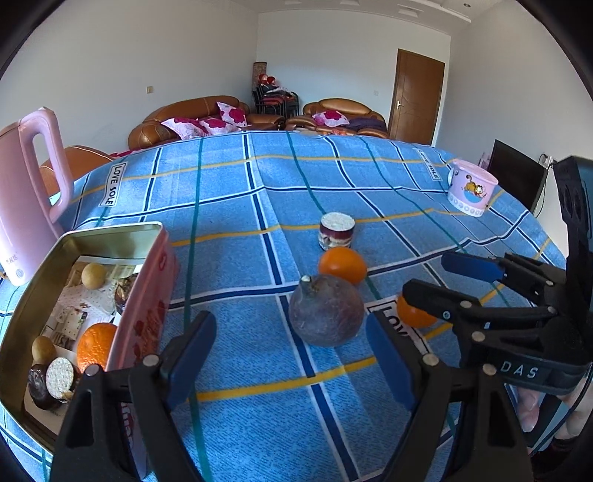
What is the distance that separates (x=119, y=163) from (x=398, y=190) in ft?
1.616

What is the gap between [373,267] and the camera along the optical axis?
208 mm

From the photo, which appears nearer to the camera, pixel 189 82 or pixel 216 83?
pixel 189 82

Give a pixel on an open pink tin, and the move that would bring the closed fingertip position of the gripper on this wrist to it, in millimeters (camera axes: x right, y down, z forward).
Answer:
(148, 297), offset (-96, -5, 1)

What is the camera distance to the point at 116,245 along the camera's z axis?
0.180 metres

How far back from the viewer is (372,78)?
2886 mm

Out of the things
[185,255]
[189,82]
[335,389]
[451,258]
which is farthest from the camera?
[189,82]

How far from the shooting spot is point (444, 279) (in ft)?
0.639

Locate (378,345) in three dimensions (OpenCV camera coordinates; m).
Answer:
(0.040, 0.041, 0.091)

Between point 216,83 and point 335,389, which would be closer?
point 335,389

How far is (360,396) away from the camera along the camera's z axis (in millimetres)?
116

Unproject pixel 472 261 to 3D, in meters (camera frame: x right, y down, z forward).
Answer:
(0.147, 0.007, 0.139)

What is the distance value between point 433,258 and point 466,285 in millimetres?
51

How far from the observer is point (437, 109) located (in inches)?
111.76

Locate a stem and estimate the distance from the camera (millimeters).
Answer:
(305, 279), 119 millimeters

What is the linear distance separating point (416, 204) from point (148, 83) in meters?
2.849

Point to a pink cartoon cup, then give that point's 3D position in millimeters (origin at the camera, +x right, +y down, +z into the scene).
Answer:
(471, 187), at (323, -118, 295)

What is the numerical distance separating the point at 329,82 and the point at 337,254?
4.296m

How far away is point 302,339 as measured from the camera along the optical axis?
0.138 metres

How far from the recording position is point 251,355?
5.42 inches

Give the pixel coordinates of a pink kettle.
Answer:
(26, 207)
